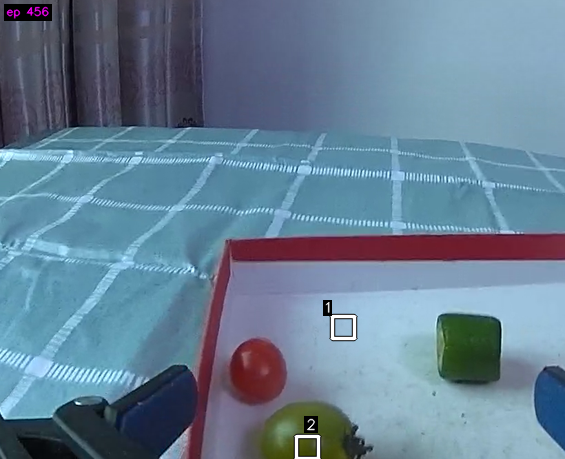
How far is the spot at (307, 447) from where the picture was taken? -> 16 centimetres
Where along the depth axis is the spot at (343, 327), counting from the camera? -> 27 centimetres
